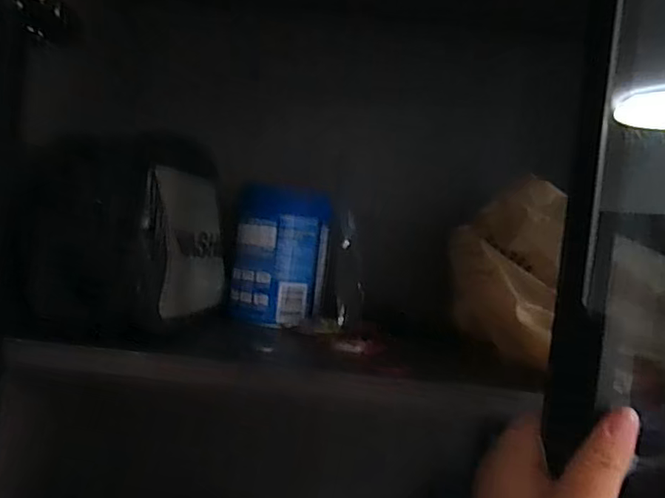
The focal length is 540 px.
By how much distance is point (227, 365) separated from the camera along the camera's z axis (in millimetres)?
549

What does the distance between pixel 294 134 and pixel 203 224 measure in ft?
0.60

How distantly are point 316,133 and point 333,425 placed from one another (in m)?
0.34

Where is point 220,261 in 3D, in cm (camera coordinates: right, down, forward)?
(-11.1, 1.3, 53.0)

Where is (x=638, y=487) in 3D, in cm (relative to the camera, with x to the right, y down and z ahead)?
(32.4, 25.3, 57.1)

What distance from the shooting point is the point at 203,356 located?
52.6 centimetres

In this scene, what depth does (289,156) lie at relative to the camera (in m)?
0.61

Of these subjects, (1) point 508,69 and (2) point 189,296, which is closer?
(2) point 189,296

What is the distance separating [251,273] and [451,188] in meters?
0.28

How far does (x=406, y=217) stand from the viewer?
66.8 centimetres

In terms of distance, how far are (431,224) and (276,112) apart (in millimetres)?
232

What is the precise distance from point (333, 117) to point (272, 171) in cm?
9.9

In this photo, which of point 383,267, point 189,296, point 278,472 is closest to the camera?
point 189,296

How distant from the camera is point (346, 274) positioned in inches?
19.66

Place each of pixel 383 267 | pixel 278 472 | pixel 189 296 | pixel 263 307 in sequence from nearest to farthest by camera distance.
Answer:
1. pixel 189 296
2. pixel 263 307
3. pixel 278 472
4. pixel 383 267

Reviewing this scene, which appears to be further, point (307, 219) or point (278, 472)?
point (278, 472)

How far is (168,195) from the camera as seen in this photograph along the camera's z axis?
15.75 inches

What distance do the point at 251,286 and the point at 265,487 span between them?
233mm

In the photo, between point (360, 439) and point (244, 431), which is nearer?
point (244, 431)

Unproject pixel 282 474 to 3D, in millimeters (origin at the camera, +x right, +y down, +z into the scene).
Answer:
(-55, 252, 600)

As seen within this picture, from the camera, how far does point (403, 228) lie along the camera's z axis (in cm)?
66.8

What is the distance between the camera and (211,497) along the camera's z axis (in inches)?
22.10

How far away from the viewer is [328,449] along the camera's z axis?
0.62m
